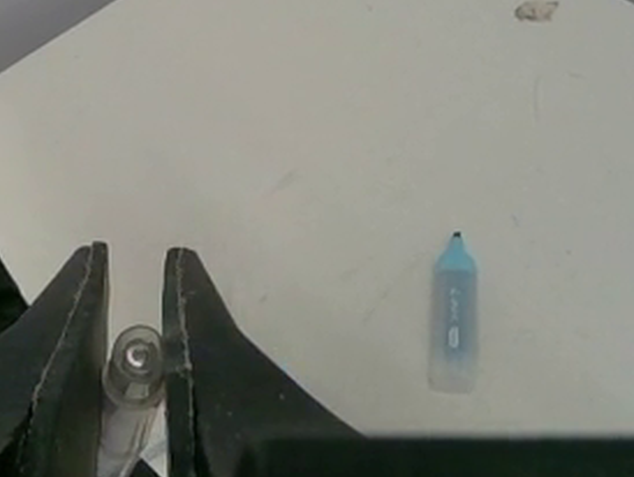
Estimate how far from the lens pixel (82,89) is. A rough figure will do.
27 inches
Estimate how far from the lens pixel (156,292) is. A rough figure will do.
23 inches
Estimate how far from the lens pixel (600,387) is. A rough figure will do.
21 inches
Estimate how far from the lens pixel (618,302) is. A rough figure will do.
22 inches
Estimate how far from the lens pixel (214,197) is. A rough figure will do.
25 inches
Estimate how far from the lens pixel (295,251) is. A rough figure will do.
23 inches
the depth at pixel (121,184)? A rough figure will do.
25 inches
How far is it from pixel (618,302) over to pixel (295,251)? A rough figure will do.
8 inches
